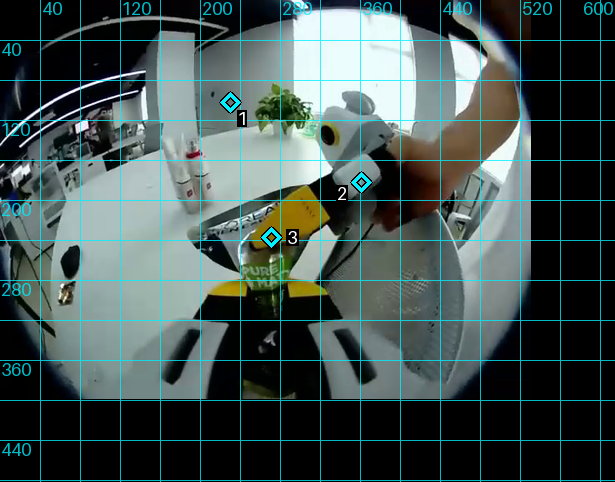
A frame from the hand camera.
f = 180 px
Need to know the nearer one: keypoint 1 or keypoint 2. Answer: Keypoint 2
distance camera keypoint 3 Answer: 4.2 inches
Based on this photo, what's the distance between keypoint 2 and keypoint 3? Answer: 2.9 inches
